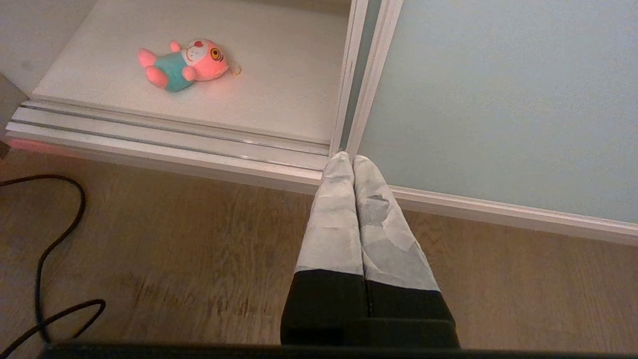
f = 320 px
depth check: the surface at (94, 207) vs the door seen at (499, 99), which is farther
The surface at (94, 207).
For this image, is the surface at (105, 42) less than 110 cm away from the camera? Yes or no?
Yes.
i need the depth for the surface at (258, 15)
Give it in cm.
Around 87.8 cm.
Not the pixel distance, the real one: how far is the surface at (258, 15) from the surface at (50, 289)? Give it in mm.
Around 798 mm.
